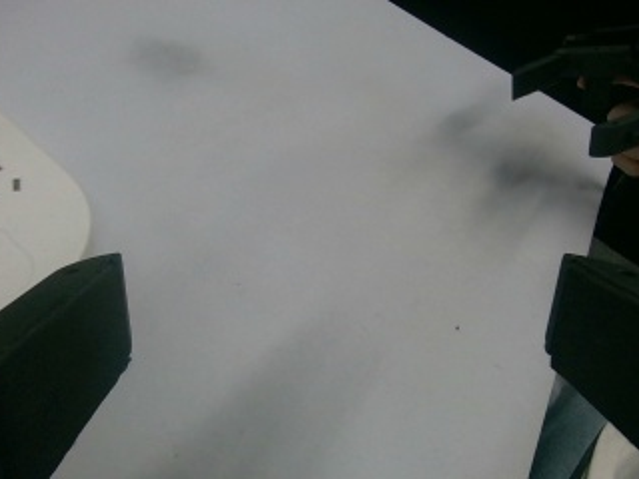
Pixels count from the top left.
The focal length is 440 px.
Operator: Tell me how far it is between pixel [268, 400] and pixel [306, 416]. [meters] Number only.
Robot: 0.018
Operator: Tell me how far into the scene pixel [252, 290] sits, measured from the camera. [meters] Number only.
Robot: 0.223
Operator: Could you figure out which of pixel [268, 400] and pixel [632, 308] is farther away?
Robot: pixel [268, 400]
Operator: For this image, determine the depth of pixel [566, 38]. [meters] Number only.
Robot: 0.361
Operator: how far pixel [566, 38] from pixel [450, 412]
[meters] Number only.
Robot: 0.317
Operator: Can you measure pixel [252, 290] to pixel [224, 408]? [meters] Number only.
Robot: 0.062
